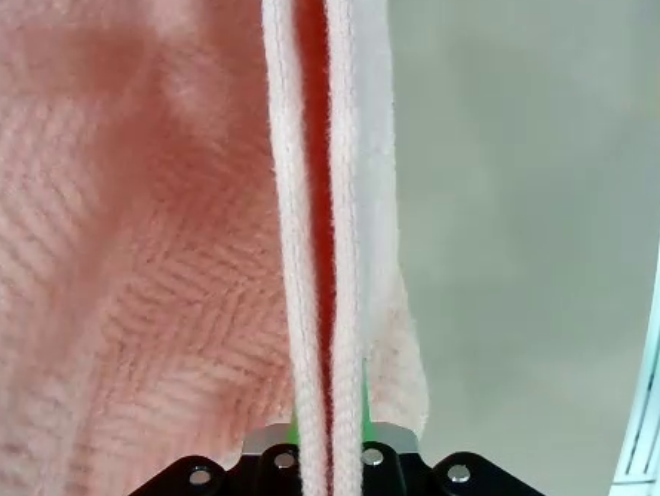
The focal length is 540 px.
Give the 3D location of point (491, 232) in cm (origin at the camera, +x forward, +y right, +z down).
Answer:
(45.9, 14.2, -1.4)

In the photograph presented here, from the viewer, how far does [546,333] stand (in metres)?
0.467

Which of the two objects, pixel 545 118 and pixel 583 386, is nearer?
pixel 545 118

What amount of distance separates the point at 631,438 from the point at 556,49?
51.5 centimetres

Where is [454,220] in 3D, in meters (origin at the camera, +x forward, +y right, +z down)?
(0.463, 0.109, -0.024)

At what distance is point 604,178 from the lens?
43.2 cm

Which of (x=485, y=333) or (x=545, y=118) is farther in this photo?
(x=485, y=333)

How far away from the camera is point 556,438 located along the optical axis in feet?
1.589

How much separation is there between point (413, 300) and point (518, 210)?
0.408ft

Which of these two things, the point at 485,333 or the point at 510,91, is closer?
the point at 510,91

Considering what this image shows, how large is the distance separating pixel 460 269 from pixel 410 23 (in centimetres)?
22.1

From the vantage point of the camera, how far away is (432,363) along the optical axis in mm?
490

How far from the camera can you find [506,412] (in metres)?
0.488

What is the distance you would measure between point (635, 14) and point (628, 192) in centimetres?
16.3

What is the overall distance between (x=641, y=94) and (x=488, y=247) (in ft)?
0.655

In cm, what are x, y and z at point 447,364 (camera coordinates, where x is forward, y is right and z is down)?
(48.8, 10.9, 10.9)

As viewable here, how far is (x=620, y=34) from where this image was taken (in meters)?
0.404

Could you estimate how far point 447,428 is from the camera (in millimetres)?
501

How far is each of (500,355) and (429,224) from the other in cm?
14.1

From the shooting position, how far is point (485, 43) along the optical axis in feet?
1.405

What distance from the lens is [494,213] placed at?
0.455 metres
